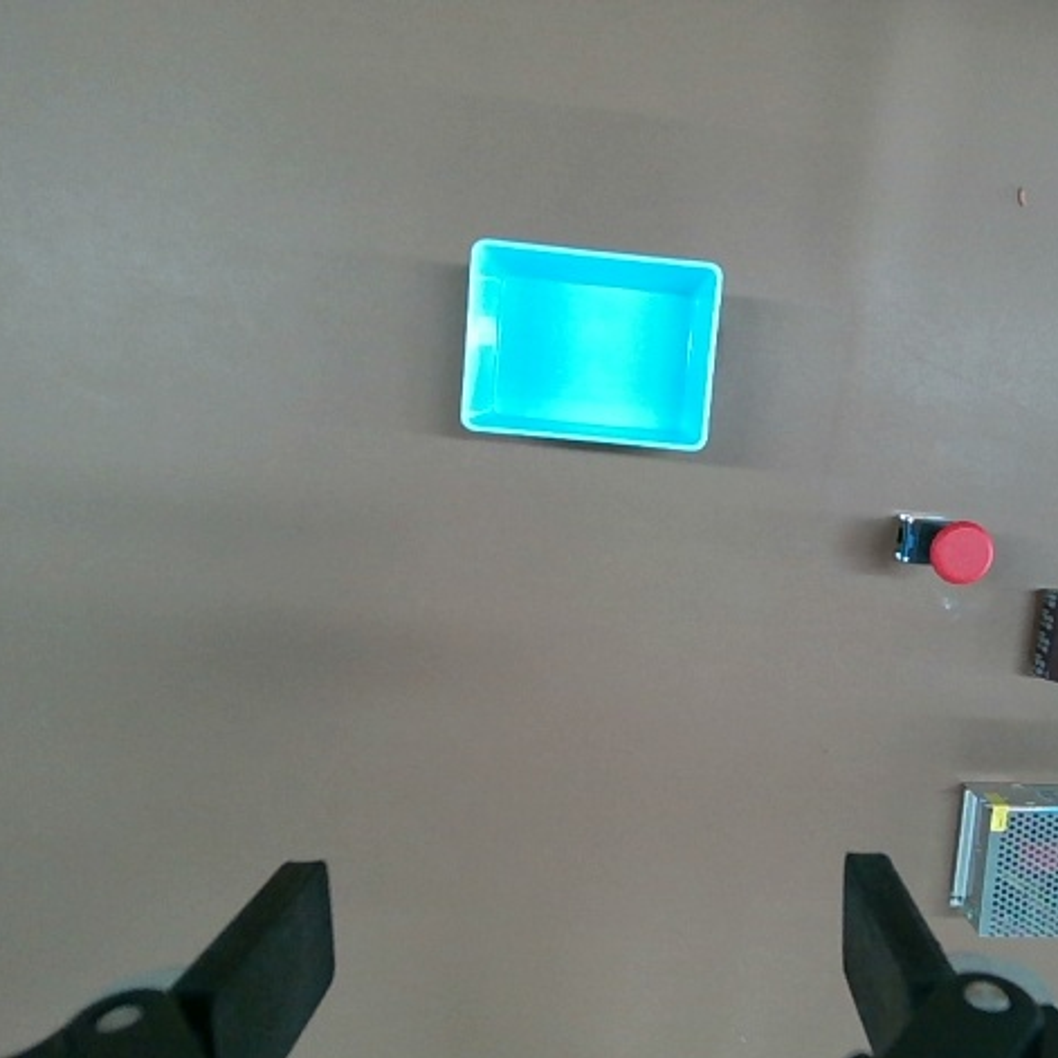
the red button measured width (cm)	3.8
